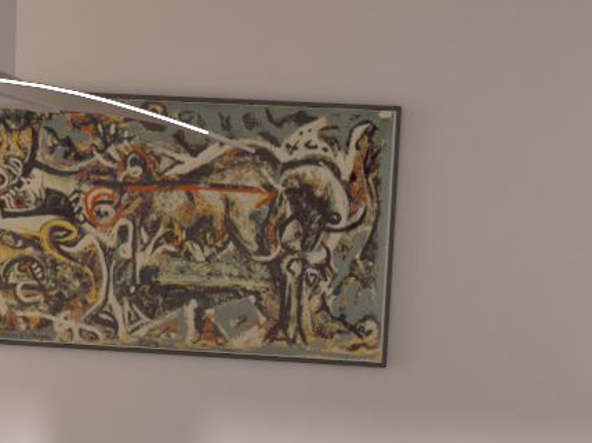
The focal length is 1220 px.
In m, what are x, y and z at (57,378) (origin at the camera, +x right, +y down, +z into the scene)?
(-0.76, 0.50, 3.87)

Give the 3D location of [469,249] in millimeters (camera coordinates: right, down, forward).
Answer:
(533, 86, 3760)

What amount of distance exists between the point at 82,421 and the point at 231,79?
3.86ft

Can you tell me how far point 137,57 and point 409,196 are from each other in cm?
94

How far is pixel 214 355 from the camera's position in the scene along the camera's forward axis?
12.5 feet

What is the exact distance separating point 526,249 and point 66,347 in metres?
1.46

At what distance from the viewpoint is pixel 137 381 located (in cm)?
385

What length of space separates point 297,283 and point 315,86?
61 cm

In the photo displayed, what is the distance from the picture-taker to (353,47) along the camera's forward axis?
378 centimetres

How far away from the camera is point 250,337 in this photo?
150 inches

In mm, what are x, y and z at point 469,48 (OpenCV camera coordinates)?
(524, -517, 3754)

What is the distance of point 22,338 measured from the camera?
3.86 m

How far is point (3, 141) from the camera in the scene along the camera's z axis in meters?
3.86

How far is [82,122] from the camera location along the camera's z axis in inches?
151

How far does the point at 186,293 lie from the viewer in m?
3.82

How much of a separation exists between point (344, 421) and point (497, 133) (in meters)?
1.00

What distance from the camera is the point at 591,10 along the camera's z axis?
3723mm

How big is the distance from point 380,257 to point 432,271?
0.17 meters
